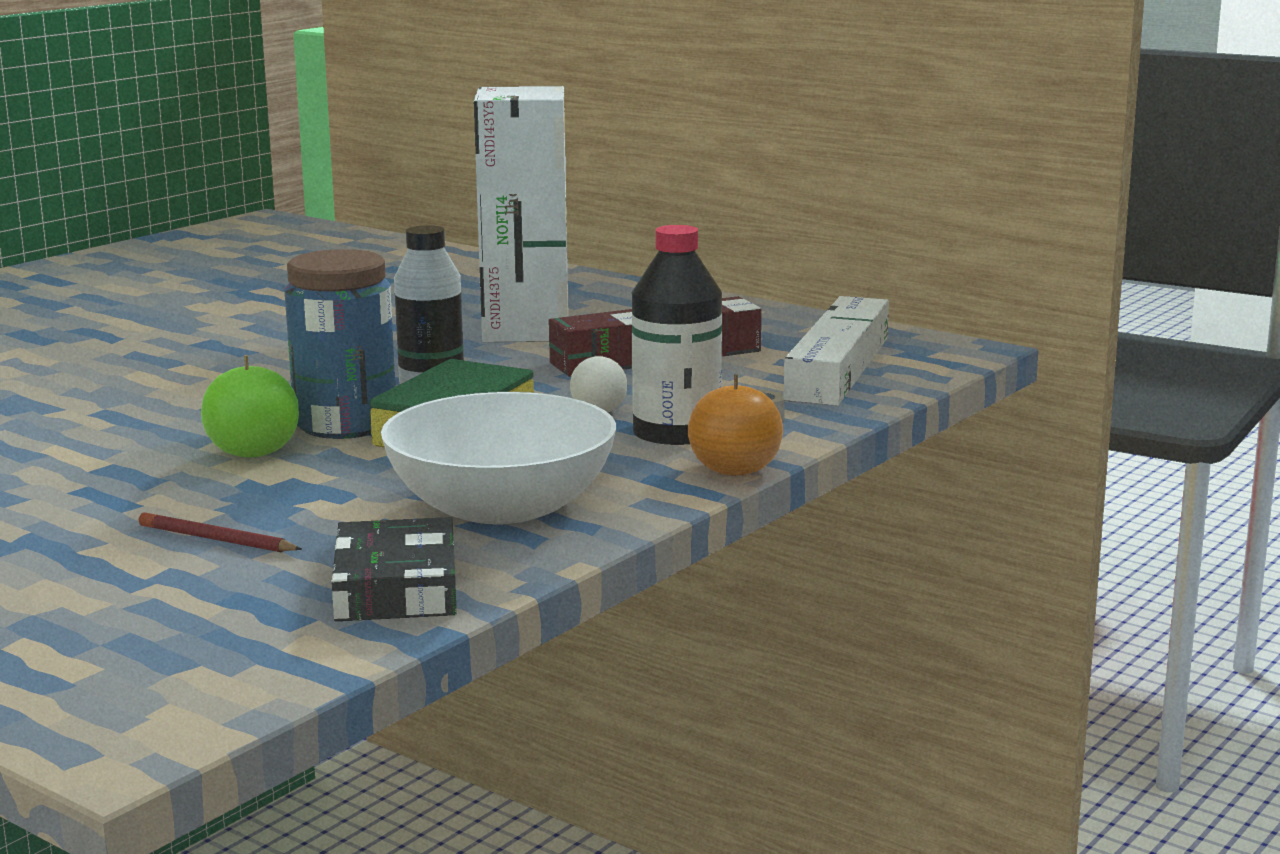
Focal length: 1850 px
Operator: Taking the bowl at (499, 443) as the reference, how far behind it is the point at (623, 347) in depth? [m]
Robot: approx. 0.23 meters
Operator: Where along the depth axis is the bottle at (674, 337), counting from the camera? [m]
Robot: approx. 1.29 meters
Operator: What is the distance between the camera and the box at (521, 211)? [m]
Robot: approx. 1.53 meters
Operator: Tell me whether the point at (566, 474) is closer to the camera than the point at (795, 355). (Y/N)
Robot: Y
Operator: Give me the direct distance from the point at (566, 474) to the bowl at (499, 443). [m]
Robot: approx. 0.13 meters
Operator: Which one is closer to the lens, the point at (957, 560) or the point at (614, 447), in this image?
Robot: the point at (614, 447)
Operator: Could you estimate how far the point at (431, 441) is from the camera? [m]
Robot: approx. 1.24 meters
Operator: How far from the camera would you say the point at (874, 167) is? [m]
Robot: approx. 1.73 meters
